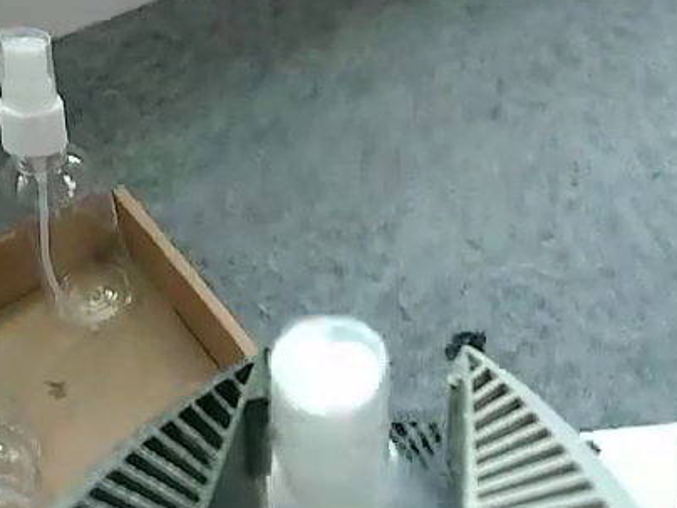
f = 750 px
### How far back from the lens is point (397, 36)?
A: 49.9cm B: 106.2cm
A

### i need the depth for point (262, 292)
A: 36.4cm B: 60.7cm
A

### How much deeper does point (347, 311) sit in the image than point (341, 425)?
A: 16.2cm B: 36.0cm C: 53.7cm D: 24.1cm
D

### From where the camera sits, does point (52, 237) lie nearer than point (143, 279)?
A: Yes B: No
A

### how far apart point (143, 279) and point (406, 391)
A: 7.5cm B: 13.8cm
B

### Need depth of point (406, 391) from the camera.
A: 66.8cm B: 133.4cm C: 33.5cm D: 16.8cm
C

